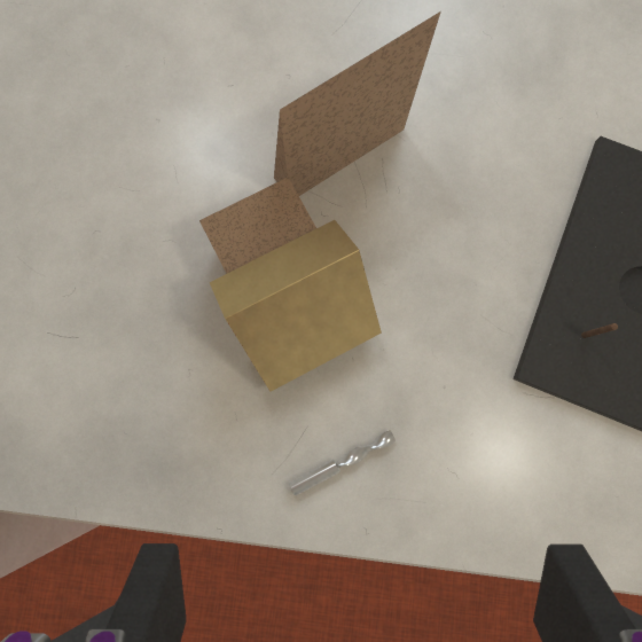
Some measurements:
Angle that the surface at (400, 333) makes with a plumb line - 90 deg
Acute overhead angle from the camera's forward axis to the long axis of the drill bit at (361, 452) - 59 deg
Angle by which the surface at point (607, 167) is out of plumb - 90 deg
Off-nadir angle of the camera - 10 deg
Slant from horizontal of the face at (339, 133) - 90 deg
